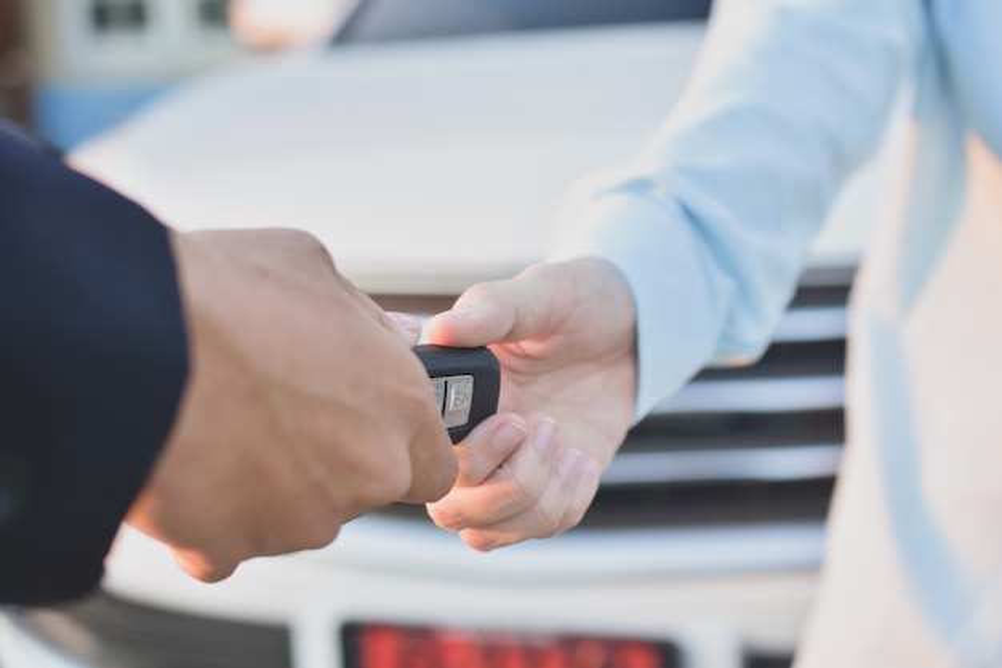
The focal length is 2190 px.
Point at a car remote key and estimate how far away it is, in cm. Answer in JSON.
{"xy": [463, 385], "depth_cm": 80.9}
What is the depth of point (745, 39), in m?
0.919
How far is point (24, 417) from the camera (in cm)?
66.2
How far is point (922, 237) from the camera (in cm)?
93.1
